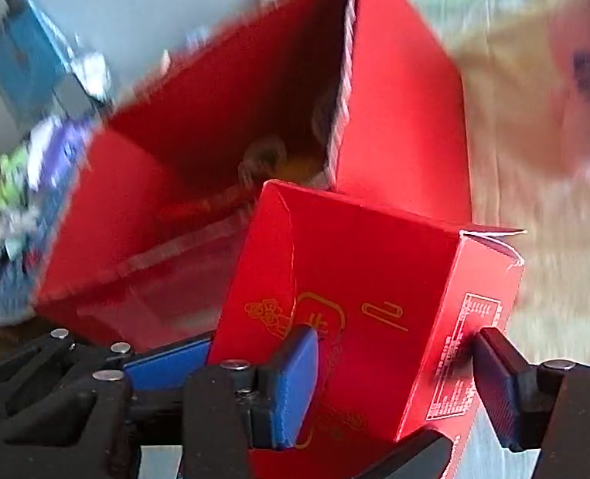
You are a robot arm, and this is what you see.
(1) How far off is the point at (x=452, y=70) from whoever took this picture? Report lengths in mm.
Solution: About 372mm
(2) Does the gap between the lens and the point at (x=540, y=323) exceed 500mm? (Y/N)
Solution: N
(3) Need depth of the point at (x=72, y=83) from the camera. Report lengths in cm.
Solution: About 88.3cm
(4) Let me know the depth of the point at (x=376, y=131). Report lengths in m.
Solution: About 0.255m
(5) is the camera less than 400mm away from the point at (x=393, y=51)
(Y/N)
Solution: Y
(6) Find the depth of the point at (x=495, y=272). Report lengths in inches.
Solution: About 5.6in
